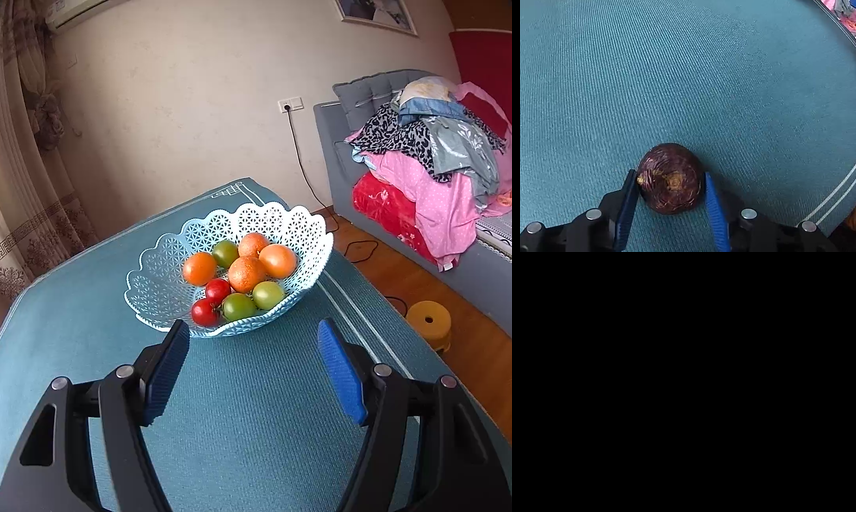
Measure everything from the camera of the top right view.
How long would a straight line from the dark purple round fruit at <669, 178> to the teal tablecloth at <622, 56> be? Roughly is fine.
10 cm
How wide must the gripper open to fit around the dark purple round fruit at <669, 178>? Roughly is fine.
4 cm
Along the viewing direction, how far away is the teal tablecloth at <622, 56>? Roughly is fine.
16 cm
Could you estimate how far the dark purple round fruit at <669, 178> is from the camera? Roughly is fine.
11 cm
